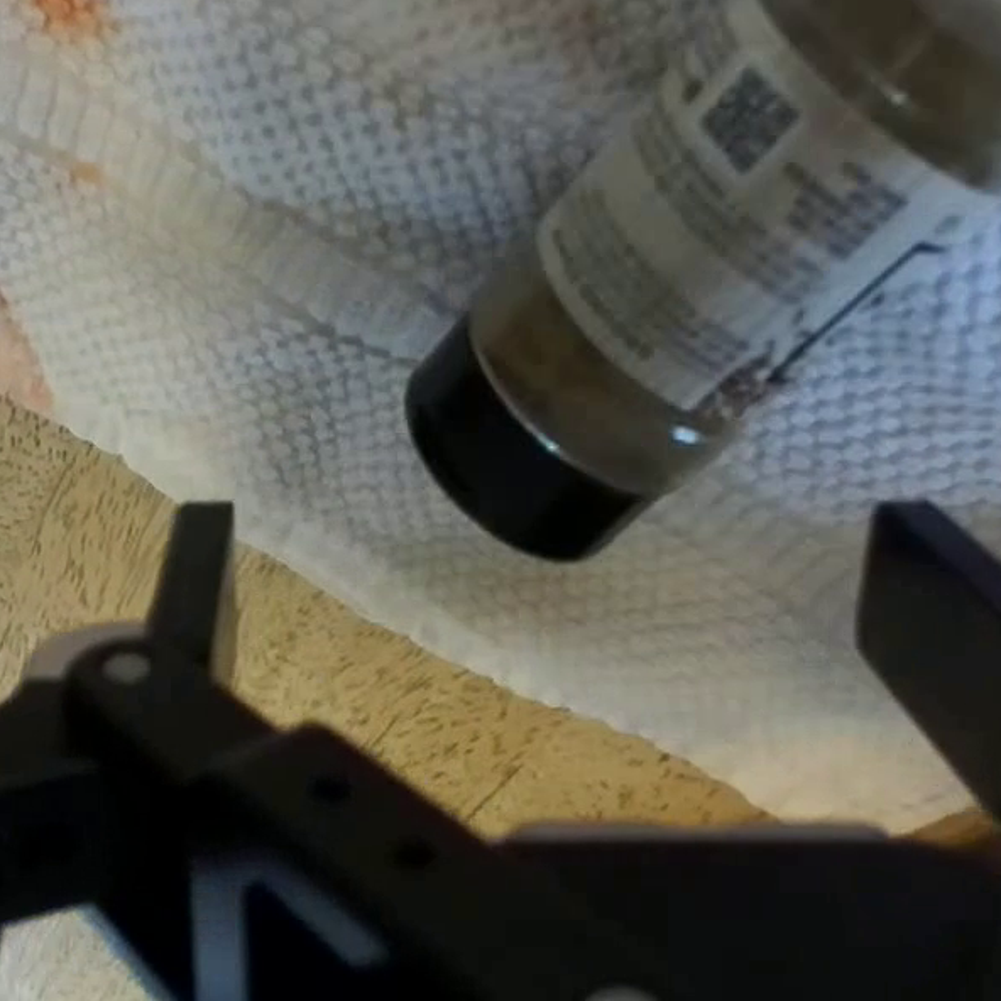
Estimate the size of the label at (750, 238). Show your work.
Physical size ≈ 4.6 cm
Edges: (635, 378), (856, 112)
Size in pixels = √((856 − 635)² + (378 − 112)²) = 346 px
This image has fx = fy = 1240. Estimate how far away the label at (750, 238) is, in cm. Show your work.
Distance = focal length × physical size / size in pixels = 1240 × 4.6 / 346 = 16.5 cm
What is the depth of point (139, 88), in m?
0.220
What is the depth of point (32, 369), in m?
0.263
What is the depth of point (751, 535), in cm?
24.2
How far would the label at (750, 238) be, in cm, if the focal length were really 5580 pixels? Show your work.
Distance = focal length × physical size / size in pixels = 5580 × 4.6 / 346 = 74.2 cm
